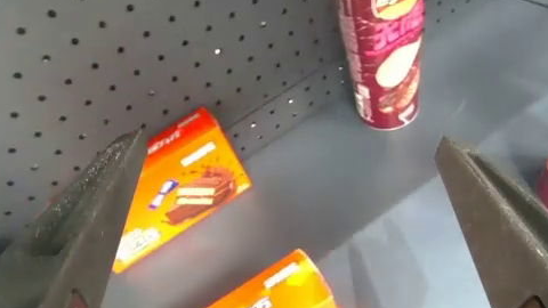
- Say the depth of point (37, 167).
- 32.7 cm
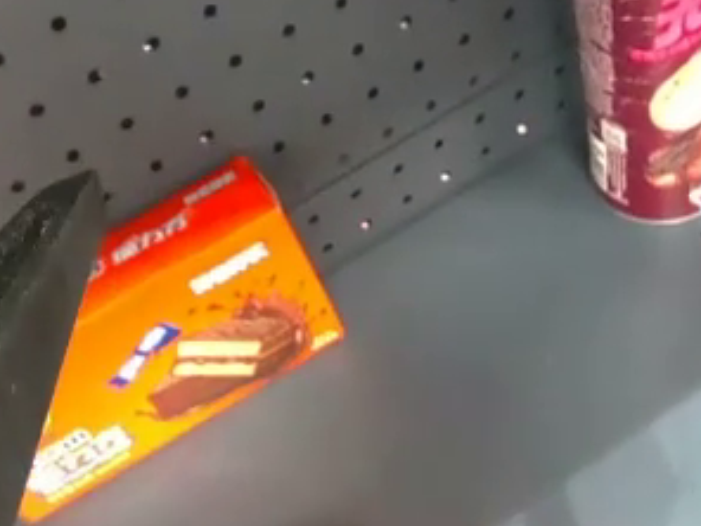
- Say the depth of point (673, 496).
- 30.6 cm
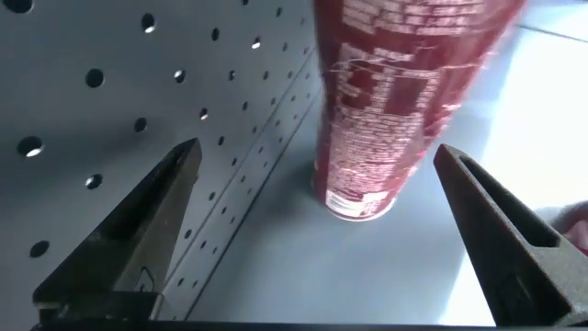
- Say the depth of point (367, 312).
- 20.3 cm
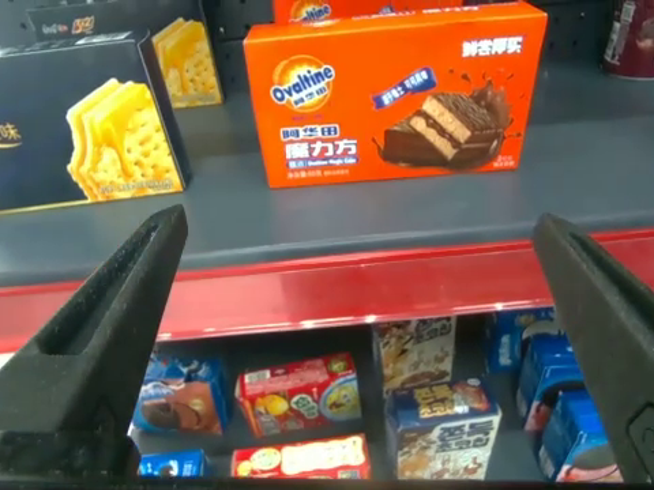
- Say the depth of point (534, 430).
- 53.8 cm
